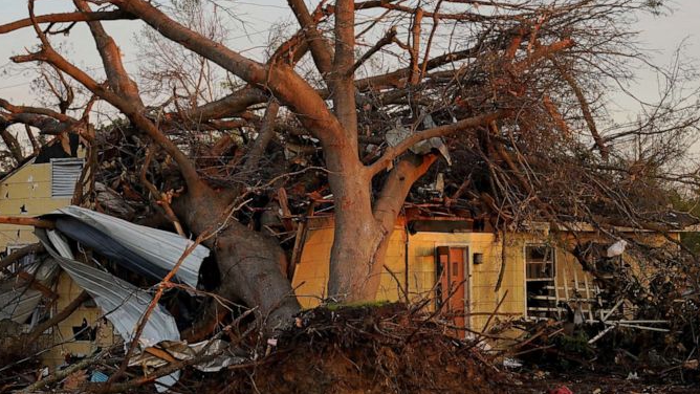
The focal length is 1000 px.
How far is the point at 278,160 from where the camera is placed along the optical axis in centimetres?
1459

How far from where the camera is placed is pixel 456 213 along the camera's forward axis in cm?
1524

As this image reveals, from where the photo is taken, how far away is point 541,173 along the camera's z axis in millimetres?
14011

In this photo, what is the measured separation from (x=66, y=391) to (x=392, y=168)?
4938mm

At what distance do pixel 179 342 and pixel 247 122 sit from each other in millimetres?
3978

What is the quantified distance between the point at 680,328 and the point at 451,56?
5.09m

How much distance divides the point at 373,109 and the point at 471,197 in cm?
229

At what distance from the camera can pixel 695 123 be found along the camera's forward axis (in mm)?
13718

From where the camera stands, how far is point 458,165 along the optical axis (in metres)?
15.2

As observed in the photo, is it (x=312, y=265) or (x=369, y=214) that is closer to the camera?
(x=369, y=214)

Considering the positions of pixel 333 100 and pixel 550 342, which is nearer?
pixel 333 100

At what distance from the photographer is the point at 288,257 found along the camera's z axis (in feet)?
44.4

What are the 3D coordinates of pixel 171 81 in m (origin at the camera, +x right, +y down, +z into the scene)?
(-2.63, -1.70, 14.72)

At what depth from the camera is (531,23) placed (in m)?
12.6

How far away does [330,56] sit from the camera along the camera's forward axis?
12645mm

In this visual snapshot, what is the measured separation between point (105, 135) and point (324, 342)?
21.4ft

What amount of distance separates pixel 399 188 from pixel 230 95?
2.66m

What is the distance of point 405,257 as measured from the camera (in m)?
14.9

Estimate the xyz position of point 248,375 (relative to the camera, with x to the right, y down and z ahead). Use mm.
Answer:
(-989, 1747, 9766)

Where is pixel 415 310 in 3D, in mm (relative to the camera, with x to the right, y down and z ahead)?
(672, 1167, 10260)

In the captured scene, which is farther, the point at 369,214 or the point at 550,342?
the point at 550,342
